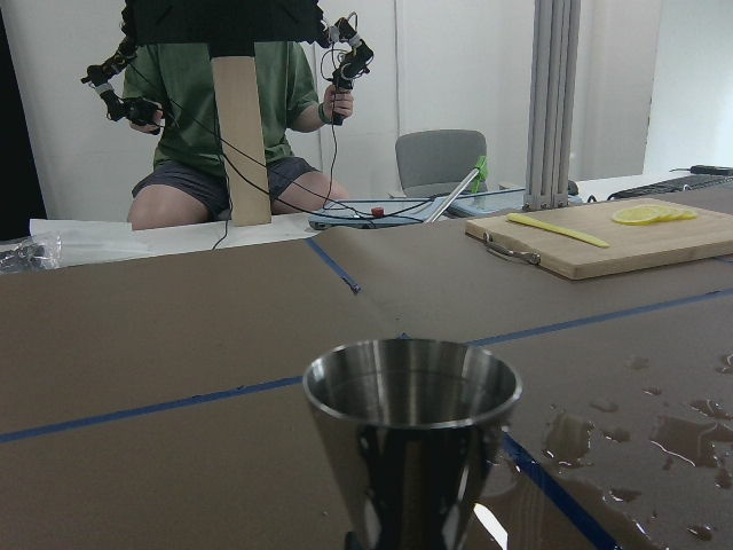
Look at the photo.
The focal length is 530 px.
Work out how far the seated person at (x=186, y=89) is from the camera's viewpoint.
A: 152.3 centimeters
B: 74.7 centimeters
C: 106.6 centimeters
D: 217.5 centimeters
A

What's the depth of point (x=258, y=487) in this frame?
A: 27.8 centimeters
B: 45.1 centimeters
A

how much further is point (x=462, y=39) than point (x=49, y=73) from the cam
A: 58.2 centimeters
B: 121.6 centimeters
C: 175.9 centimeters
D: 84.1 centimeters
A

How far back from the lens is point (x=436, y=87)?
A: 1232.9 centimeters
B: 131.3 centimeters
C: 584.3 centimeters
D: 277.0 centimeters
D

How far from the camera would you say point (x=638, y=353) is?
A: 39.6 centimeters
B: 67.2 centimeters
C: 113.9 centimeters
A

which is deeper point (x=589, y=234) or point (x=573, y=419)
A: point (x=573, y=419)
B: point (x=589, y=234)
B

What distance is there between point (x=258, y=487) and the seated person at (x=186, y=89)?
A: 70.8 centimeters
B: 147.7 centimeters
B

